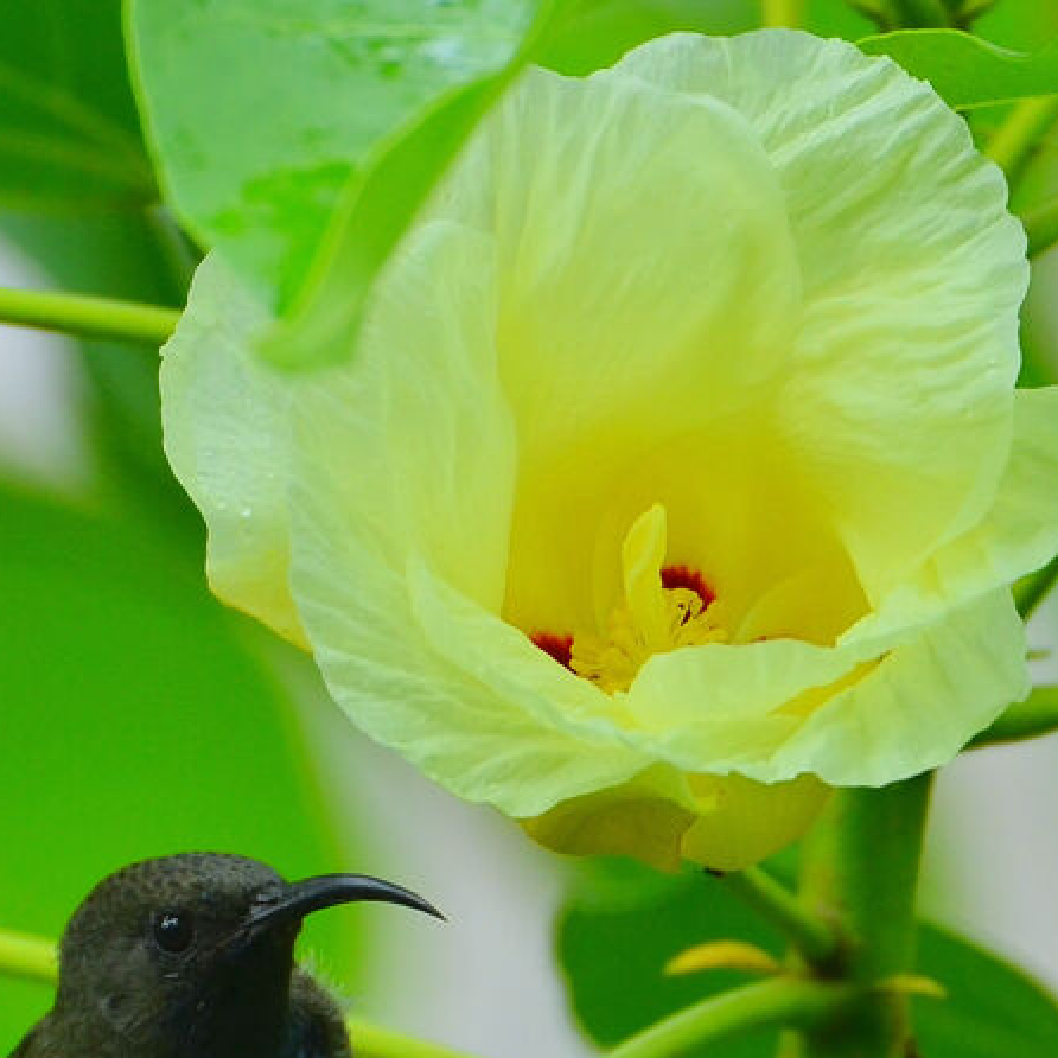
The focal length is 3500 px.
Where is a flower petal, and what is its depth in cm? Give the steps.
Pixel: (617, 311)
Edges: (594, 622), (636, 84)
Size in the image = √((636 - 594)² + (622 - 84)²) = 540 px
Real size ≈ 4.6 cm
Depth = focal length · real size / size in the image = 3500 · 4.6 / 540 = 29.8 cm
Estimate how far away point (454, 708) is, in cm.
28.7
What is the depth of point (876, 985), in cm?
35.3
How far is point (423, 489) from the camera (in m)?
0.29
